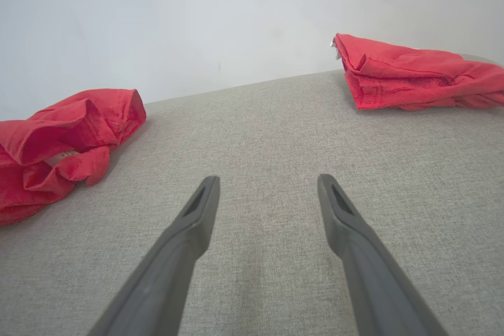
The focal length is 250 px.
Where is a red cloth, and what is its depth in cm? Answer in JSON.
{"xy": [8, 182], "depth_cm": 19.7}
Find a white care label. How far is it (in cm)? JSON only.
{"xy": [52, 161], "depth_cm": 22.0}
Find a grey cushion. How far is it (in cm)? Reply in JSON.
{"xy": [467, 181], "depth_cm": 17.7}
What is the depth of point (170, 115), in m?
0.34
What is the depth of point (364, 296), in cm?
6.5
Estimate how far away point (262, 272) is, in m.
0.15
